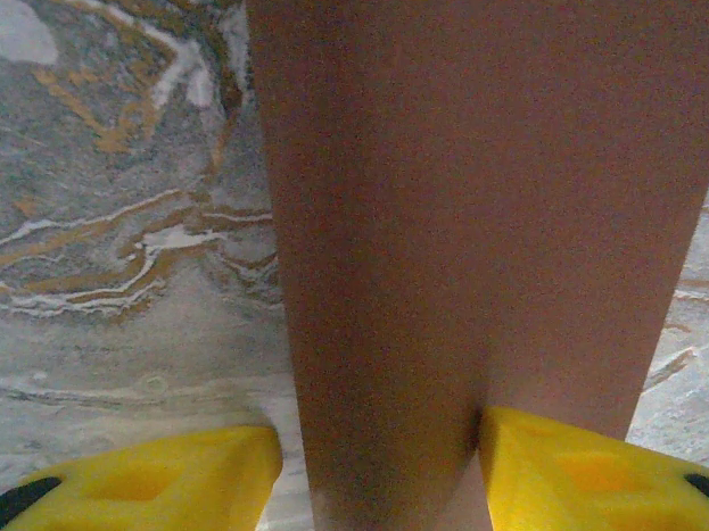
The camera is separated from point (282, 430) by 8.9 centimeters.
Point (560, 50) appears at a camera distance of 6.6 centimeters.
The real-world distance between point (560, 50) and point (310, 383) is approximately 6.7 centimeters.
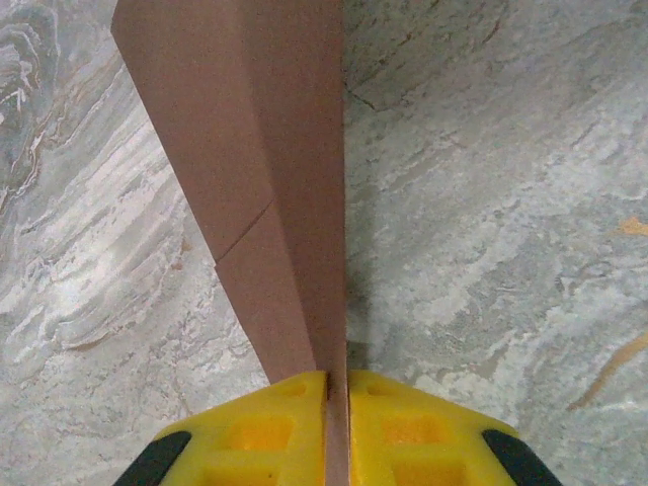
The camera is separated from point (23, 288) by 17.0 centimeters.
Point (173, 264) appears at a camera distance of 13.6 centimeters.
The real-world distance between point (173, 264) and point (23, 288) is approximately 8.7 centimeters.
